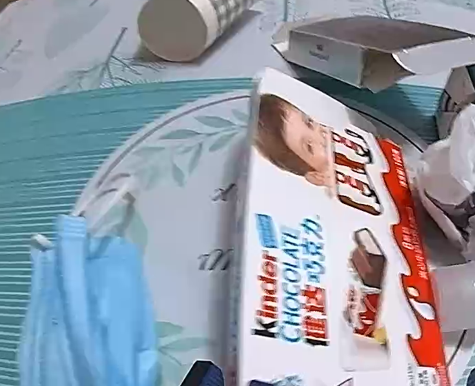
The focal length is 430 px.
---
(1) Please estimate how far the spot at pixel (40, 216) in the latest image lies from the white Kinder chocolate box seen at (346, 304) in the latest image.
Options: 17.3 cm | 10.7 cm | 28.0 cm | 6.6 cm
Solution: 17.3 cm
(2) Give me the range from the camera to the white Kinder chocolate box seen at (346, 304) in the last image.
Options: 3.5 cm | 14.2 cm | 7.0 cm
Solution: 14.2 cm
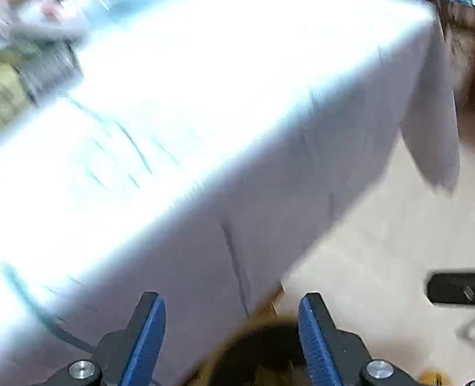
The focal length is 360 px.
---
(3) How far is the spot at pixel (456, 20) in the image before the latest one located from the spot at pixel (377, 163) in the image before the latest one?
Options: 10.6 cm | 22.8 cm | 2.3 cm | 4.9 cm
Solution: 22.8 cm
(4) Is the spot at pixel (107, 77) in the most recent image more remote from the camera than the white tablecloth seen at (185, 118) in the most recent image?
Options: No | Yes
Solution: Yes
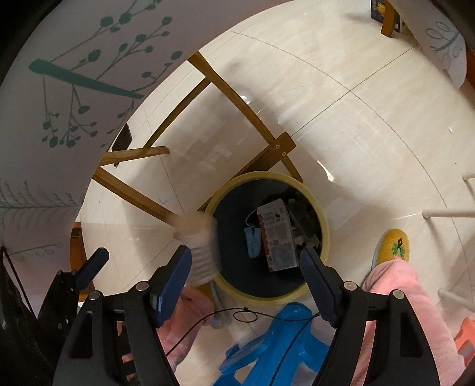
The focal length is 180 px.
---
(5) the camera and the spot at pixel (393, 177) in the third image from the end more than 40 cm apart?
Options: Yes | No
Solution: No
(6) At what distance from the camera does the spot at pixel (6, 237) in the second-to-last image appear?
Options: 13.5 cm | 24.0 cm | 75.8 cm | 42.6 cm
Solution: 13.5 cm
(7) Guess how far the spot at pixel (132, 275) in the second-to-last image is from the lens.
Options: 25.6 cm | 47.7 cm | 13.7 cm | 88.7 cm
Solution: 13.7 cm
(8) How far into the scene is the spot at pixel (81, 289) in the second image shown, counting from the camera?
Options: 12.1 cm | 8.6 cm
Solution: 12.1 cm
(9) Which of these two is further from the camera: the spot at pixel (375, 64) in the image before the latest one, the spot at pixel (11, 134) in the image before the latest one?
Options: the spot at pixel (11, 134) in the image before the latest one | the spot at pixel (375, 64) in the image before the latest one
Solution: the spot at pixel (375, 64) in the image before the latest one
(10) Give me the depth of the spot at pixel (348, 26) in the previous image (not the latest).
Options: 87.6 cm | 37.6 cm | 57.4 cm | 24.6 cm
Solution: 24.6 cm
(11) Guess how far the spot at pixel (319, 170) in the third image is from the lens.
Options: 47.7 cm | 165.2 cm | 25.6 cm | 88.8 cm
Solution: 47.7 cm
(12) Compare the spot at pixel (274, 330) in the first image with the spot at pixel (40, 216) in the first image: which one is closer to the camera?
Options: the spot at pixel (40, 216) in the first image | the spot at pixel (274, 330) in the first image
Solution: the spot at pixel (274, 330) in the first image
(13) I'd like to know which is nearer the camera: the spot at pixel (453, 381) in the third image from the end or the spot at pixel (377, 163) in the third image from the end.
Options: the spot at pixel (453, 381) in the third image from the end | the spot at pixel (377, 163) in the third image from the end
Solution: the spot at pixel (453, 381) in the third image from the end
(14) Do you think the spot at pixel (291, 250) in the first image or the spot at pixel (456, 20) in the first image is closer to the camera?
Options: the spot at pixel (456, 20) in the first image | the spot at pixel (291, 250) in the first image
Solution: the spot at pixel (291, 250) in the first image
